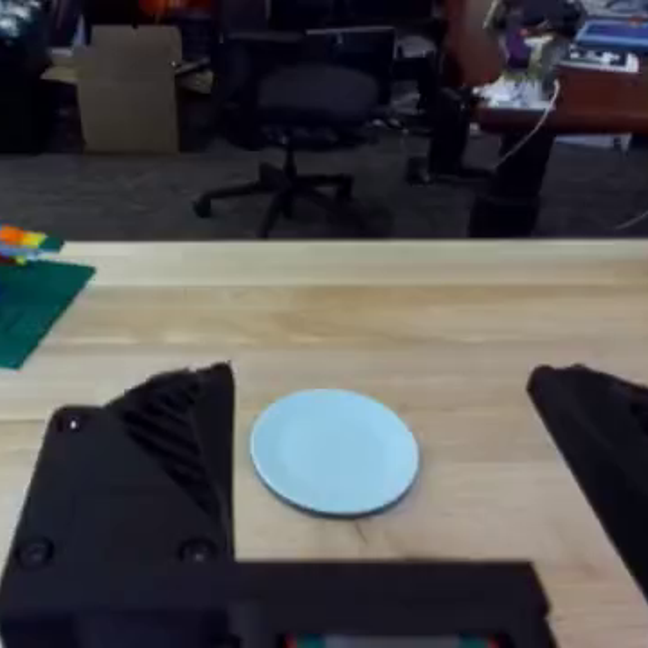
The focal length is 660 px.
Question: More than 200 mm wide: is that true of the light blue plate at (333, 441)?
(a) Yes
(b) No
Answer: (b)

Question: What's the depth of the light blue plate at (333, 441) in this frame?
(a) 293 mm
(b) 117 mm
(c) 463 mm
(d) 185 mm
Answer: (c)

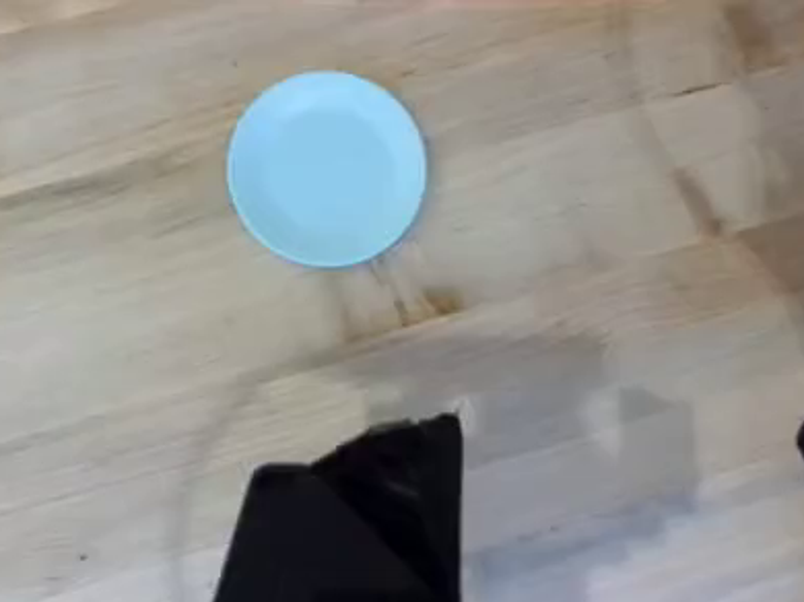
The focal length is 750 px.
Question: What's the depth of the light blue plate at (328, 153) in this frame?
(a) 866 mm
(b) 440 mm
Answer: (b)

